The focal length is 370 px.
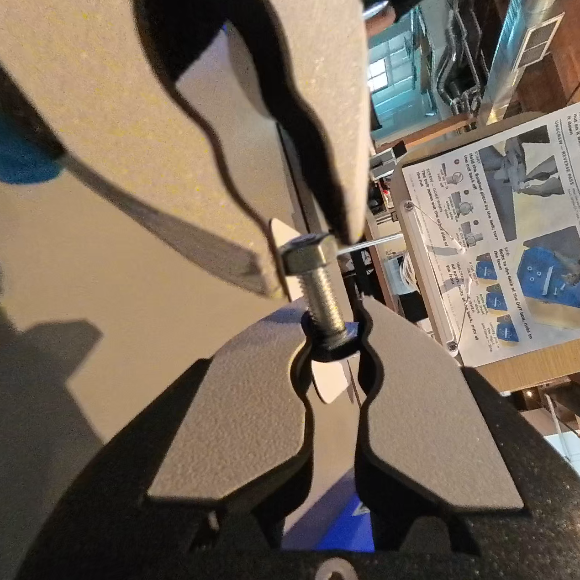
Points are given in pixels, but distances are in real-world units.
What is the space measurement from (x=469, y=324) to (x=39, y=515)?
459 millimetres

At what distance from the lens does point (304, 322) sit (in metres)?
0.112

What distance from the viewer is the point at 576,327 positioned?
41.9cm

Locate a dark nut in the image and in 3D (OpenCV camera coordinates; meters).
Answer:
(330, 348), at (0.013, 0.018, 0.108)

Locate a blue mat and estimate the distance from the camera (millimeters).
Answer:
(352,533), 279 millimeters

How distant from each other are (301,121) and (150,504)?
86mm

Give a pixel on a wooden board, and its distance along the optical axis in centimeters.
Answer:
(558, 365), 42.3 centimeters

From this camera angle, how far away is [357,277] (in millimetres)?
2024

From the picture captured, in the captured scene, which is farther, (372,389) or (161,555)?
(372,389)

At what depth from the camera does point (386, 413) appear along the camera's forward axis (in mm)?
77

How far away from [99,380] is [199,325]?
0.083m

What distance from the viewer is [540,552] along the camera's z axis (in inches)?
1.95

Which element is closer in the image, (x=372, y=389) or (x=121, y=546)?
(x=121, y=546)

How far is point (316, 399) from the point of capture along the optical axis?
1.268ft

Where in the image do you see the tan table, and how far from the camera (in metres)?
(84,265), 0.178 metres

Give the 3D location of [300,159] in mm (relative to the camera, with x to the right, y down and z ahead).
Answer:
(4, -34, 103)

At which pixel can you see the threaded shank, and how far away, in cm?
(321, 298), 10.6 cm

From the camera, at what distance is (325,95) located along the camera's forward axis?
0.290 feet

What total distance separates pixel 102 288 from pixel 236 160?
258 mm

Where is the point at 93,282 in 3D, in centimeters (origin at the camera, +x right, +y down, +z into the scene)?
(-8.7, -0.1, 17.9)

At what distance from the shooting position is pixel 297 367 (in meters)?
0.096
